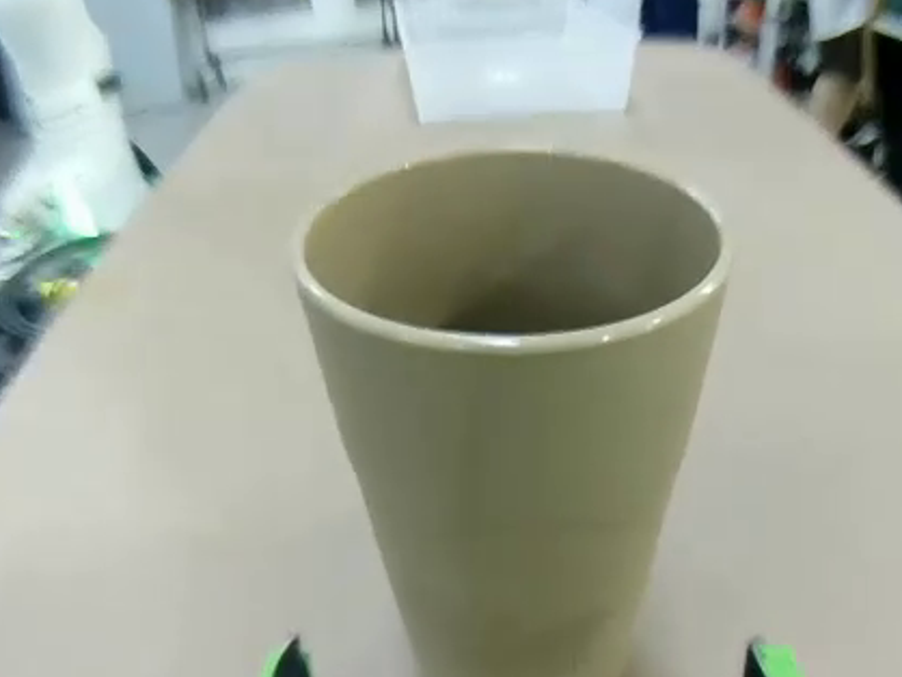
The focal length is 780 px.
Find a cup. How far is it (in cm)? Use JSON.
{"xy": [510, 425], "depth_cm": 13.0}
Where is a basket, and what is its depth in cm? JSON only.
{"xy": [514, 61], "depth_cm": 62.5}
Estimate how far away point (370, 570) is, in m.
0.285
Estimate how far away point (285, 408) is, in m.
0.357
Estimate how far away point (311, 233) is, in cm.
15.0
